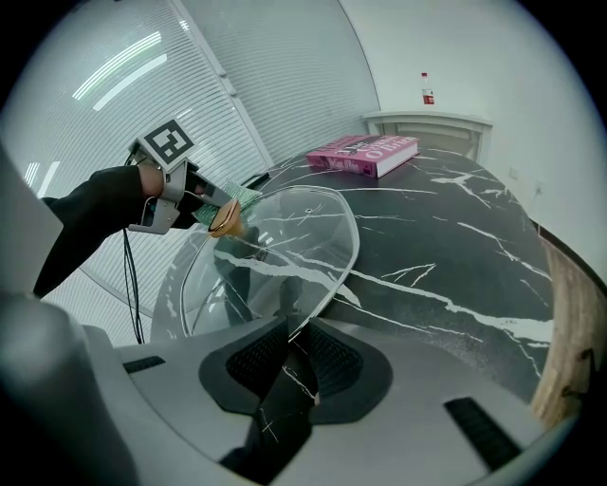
[INFO] the spot at pixel <200, 287> camera distance: 21cm.
[INFO] the spot at pixel <226, 312> camera distance: 15cm.
[INFO] the spot at pixel <371, 176> camera distance: 22cm.
[INFO] the spot at pixel <327, 265> camera distance: 14cm.
[INFO] the spot at pixel <188, 247> camera distance: 36cm.
[INFO] the spot at pixel <387, 230> camera distance: 14cm.
[INFO] the spot at pixel <323, 325> distance to camera: 9cm.
